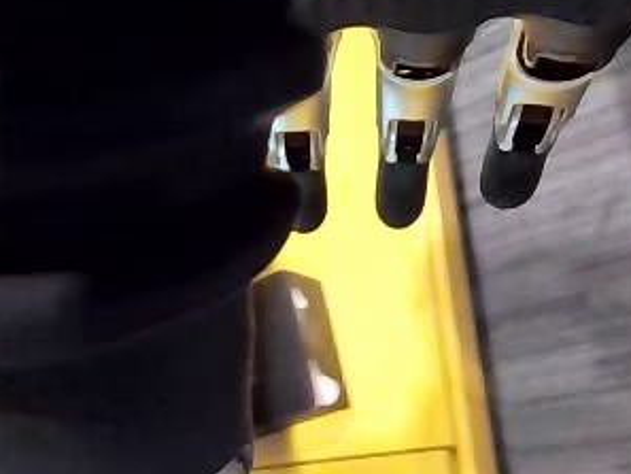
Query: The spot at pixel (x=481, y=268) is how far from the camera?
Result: 677 mm
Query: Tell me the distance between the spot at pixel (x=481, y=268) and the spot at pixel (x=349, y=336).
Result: 248 mm
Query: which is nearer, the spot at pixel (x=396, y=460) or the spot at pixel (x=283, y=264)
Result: the spot at pixel (x=396, y=460)
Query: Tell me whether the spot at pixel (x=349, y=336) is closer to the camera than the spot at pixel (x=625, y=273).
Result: yes
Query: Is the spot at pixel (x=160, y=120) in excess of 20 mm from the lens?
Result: yes
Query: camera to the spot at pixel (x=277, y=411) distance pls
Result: 440 mm
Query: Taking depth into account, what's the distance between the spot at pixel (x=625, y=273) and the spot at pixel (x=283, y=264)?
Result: 321 mm
